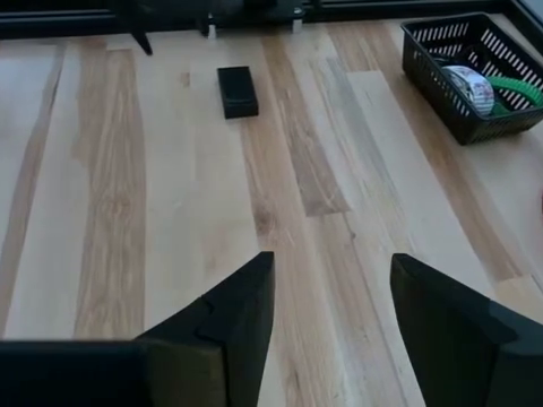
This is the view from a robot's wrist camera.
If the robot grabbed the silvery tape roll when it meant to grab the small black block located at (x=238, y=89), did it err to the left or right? Right.
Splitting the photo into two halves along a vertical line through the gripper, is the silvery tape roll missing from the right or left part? Left.
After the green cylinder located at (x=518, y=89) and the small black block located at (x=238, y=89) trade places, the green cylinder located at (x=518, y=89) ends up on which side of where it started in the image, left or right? Left.
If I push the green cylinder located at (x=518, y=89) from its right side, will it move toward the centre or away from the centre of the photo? Toward the centre.
